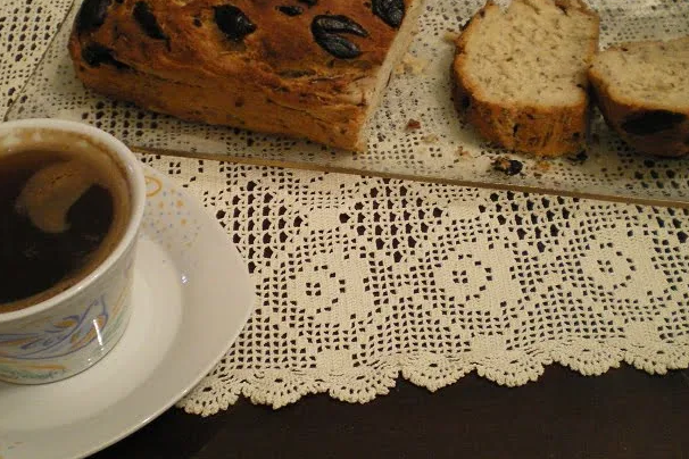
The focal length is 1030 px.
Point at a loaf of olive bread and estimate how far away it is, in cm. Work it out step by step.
Pixel: (254, 28)
Endpoints: (69, 42), (417, 15)
Apparent span = sqrt((417 - 69)^2 + (42 - 15)^2) = 349 px
Physical span: about 15.6 cm
Distance from the camera = focal length * physical span / apparent span = 1030 * 15.6 / 349 = 46.0 cm
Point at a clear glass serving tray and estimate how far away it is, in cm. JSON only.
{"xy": [433, 119], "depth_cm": 48.3}
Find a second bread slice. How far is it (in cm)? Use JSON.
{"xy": [528, 73], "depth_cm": 48.4}
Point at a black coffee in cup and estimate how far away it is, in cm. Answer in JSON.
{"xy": [17, 225], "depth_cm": 35.7}
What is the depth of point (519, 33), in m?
0.50
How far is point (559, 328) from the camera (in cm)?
41.6
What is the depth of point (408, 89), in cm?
49.7
